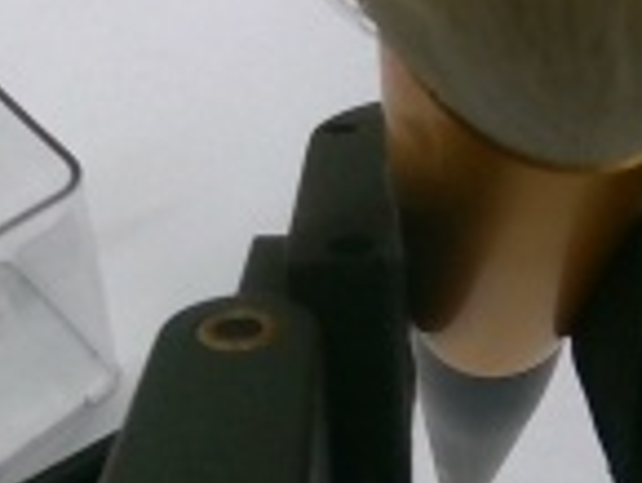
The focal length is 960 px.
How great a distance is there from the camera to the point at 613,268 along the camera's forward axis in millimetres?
97

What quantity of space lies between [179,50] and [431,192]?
28.1cm

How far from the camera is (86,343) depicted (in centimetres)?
25.4

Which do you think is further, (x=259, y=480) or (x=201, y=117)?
(x=201, y=117)

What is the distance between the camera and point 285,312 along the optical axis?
8.3cm

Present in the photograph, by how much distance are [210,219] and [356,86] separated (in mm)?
80

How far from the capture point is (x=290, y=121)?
1.116 feet

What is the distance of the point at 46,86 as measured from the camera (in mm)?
342

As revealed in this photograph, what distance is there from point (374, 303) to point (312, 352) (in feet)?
0.037

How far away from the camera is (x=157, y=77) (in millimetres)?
349

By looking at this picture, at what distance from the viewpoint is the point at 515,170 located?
0.081 meters

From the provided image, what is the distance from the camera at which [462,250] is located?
0.094 meters

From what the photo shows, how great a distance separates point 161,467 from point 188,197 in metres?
0.255

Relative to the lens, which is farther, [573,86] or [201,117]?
[201,117]

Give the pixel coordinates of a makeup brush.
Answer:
(537, 223)

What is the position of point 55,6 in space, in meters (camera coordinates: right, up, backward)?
(-0.095, 0.085, -0.367)

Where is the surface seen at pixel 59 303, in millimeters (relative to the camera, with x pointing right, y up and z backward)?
(-59, -15, -230)
